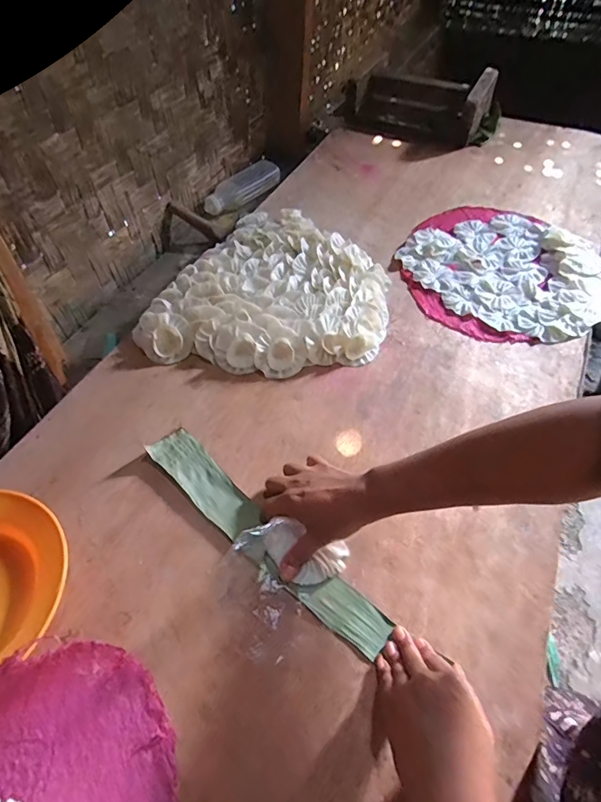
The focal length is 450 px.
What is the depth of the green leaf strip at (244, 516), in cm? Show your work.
Edge pixels: (158, 439), (382, 647)
Physical size ≈ 34.4 cm
Size in pixels = sqrt((382 - 158)^2 + (647 - 439)^2) = 306 px
Depth = focal length * physical size / size in pixels = 450 * 34.4 / 306 = 50.6 cm
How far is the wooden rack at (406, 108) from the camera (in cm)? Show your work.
Edge pixels: (334, 114), (493, 106)
Physical size ≈ 38.3 cm
Size in pixels = sqrt((493 - 334)^2 + (114 - 106)^2) = 159 px
Depth = focal length * physical size / size in pixels = 450 * 38.3 / 159 = 108.4 cm
